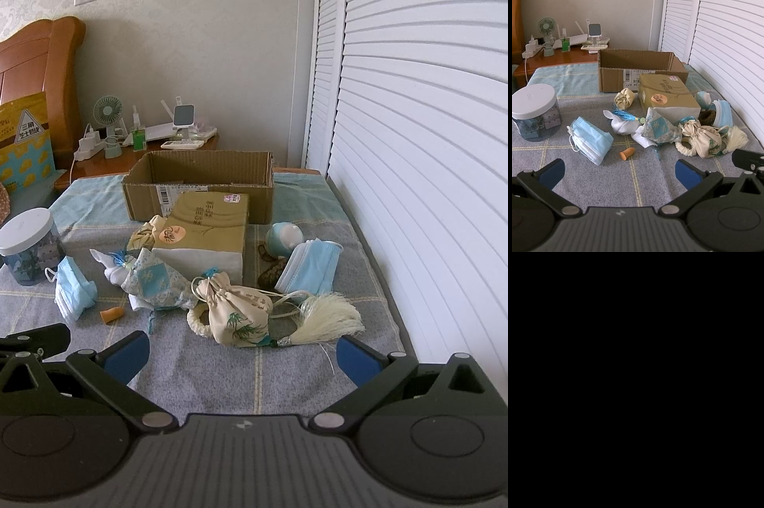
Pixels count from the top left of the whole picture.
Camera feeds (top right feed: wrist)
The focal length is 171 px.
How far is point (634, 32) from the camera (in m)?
1.008
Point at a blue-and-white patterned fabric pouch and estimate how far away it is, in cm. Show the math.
Location: (658, 129)
Edge pixels: (655, 143), (668, 120)
Apparent span = √((668 - 655)² + (143 - 120)²) = 26 px
Actual span ≈ 4.5 cm
Depth = focal length × actual span / apparent span = 171 × 4.5 / 26 = 29.6 cm
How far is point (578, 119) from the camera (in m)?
0.287
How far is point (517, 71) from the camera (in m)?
0.673
